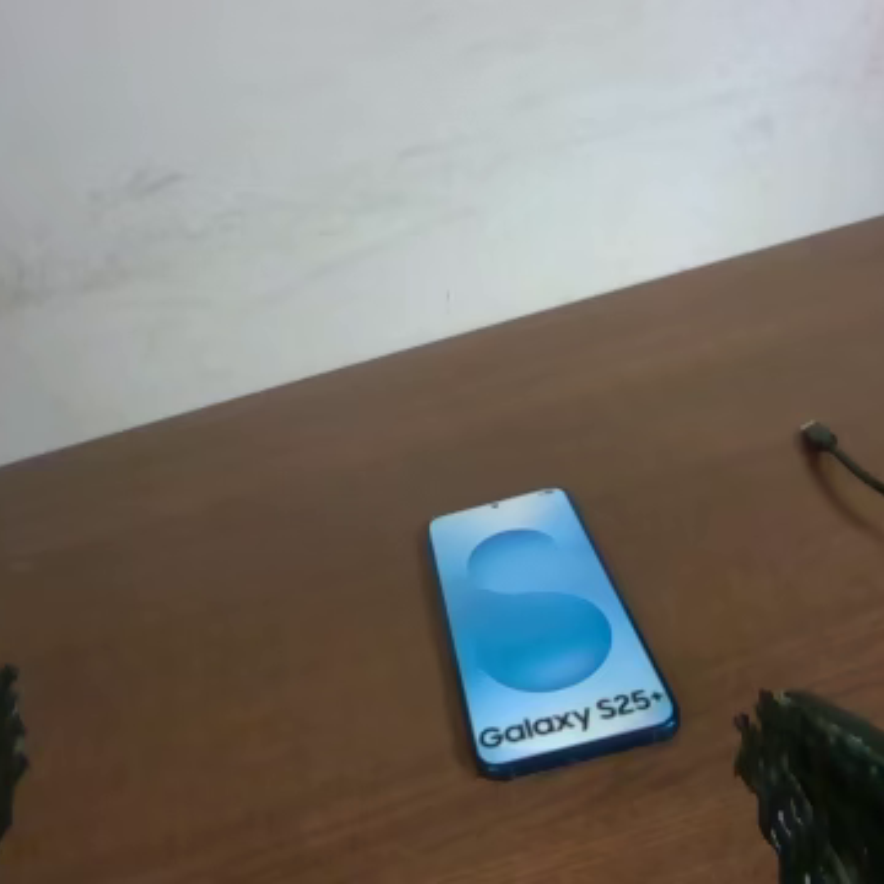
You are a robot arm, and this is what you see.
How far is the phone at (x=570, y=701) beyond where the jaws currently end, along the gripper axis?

15.6 cm

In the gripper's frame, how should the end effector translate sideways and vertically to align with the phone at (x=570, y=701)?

right: 6.5 cm, down: 14.6 cm

